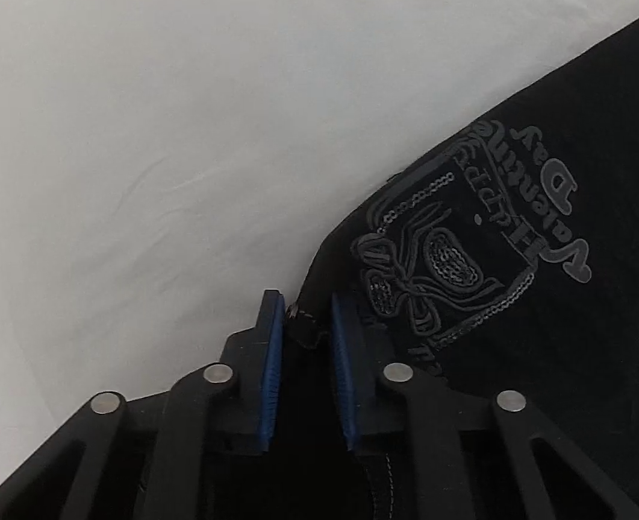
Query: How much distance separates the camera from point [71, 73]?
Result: 18.5 centimeters.
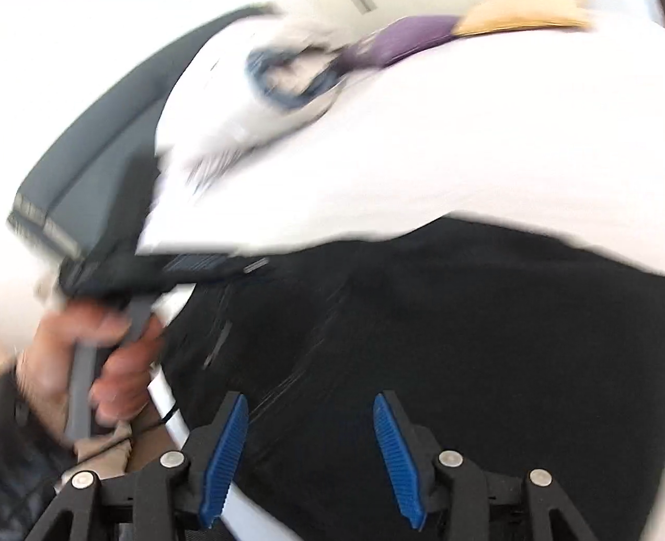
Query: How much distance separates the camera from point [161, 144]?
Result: 84.3 centimeters.
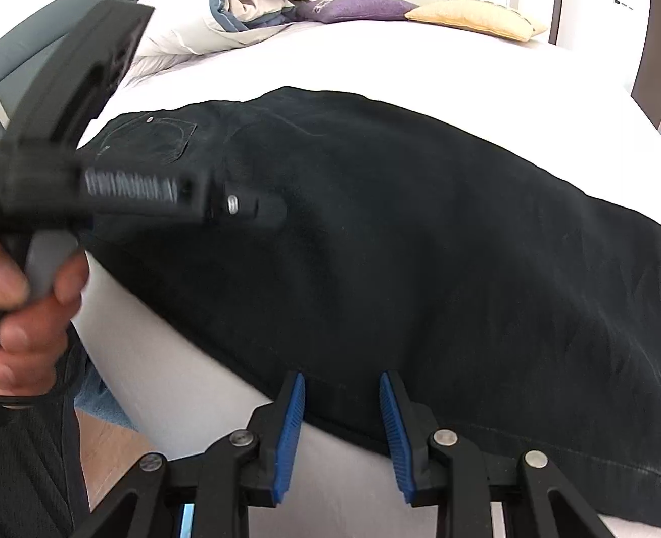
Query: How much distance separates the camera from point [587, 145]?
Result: 22.7 centimeters.
